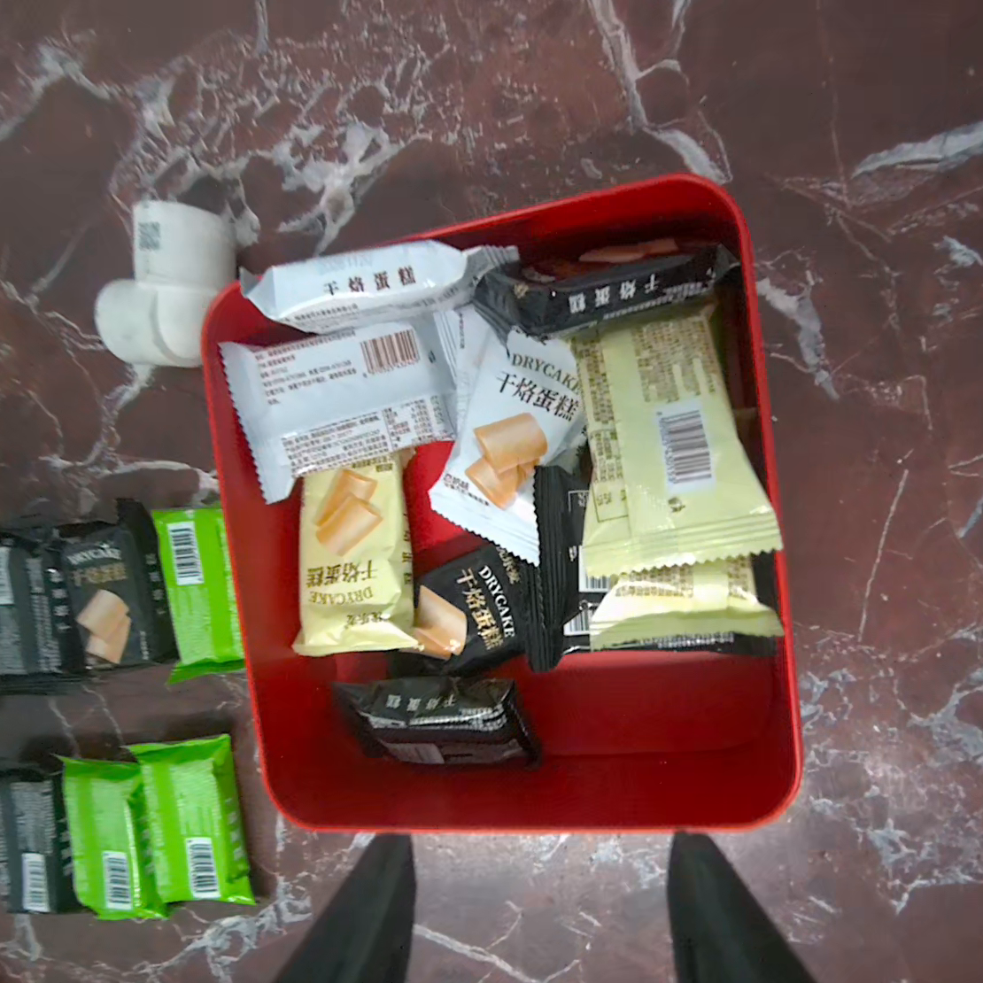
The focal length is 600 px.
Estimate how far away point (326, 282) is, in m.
0.185
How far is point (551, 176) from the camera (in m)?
0.237
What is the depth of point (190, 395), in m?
0.282
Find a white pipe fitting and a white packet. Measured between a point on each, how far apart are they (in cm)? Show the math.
White pipe fitting: pixel (148, 312), depth ≈ 24.3 cm
White packet: pixel (331, 293), depth ≈ 18.6 cm
Difference in the image plane ≈ 9.5 cm
Depth difference = 24.3 − 18.6 = 5.7 cm
Distance = √(difference in the image plane² + depth difference²) = √(9.5² + 5.7²) = 11.1 cm
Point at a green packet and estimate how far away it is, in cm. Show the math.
Pixel: (201, 865)
Edges: (150, 831), (241, 817)
Size in the image = √((241 − 150)² + (831 − 817)²) = 92 px
Physical size ≈ 4.6 cm
Distance from the camera = focal length × physical size ÷ size in the image = 600 × 4.6 ÷ 92 = 30.0 cm
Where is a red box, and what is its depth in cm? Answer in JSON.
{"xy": [668, 732], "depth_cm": 23.8}
